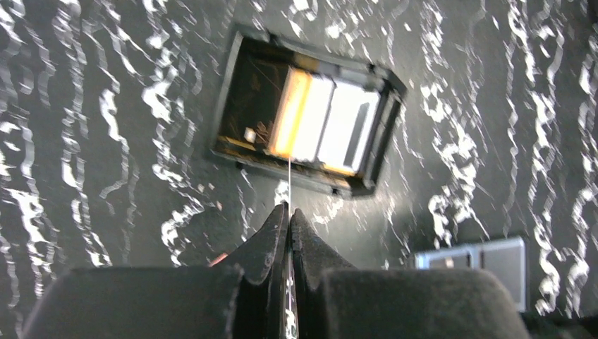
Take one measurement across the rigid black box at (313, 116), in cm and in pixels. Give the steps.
Physical size ≈ 17.9 cm
Edge pixels: (222, 87), (391, 142)
Apparent size = √((391 − 222)² + (142 − 87)²) = 178 px
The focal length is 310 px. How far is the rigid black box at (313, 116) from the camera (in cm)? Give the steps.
Distance = focal length × physical size ÷ apparent size = 310 × 17.9 ÷ 178 = 31.2 cm
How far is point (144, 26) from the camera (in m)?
0.319
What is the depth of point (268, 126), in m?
0.319
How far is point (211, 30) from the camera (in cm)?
32.3
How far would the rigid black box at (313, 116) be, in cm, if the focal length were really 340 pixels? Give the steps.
Distance = focal length × physical size ÷ apparent size = 340 × 17.9 ÷ 178 = 34.2 cm
